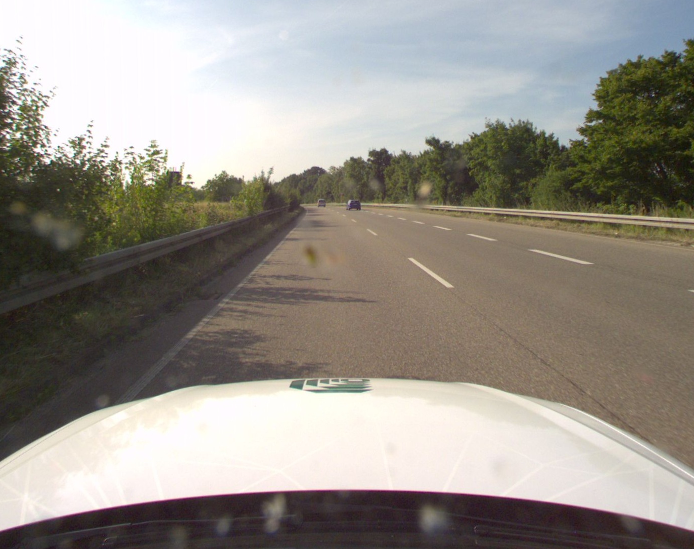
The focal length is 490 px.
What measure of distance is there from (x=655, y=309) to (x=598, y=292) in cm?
120

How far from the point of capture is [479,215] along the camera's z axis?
109 feet

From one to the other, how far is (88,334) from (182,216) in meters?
5.68

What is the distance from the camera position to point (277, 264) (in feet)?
38.9

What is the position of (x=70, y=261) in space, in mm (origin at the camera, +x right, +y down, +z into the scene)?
(-2981, -140, 5153)

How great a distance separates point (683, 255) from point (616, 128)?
16.9 m

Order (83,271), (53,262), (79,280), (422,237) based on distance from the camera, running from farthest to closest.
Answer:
(422,237), (79,280), (83,271), (53,262)

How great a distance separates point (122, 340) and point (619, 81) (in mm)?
29279

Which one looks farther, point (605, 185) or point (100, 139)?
point (605, 185)

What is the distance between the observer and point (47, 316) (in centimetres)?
552

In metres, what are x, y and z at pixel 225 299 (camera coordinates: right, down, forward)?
(-1.95, 0.36, 7.83)

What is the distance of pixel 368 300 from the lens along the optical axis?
7626 millimetres

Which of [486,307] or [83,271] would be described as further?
[486,307]

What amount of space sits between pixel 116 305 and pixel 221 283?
3.11 m

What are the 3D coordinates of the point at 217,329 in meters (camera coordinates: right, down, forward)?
(-1.62, 0.64, 6.14)

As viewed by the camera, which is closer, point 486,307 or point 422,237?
point 486,307

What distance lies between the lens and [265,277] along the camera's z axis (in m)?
9.95

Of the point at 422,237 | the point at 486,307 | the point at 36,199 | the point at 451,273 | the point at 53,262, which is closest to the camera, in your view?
the point at 36,199

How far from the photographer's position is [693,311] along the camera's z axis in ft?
22.4

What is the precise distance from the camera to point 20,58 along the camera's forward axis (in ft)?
15.3

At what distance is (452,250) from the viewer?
569 inches

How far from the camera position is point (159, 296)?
7.20 m

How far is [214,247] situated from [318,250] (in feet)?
10.6
